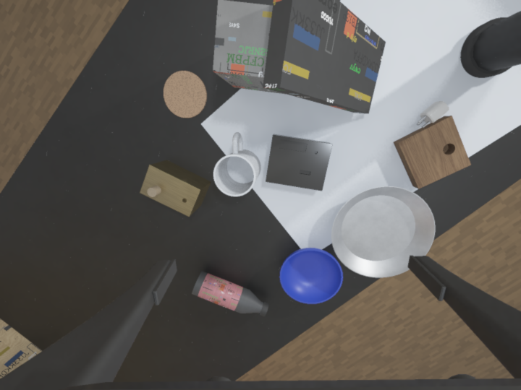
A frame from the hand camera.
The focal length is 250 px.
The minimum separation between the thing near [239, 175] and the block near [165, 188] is 4.3 centimetres.
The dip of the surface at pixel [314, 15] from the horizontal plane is 50°.
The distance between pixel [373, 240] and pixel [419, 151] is 20.7 centimetres.
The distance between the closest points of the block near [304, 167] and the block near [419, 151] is 12.5 centimetres.
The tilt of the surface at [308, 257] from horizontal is 3°.
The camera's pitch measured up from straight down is 16°.
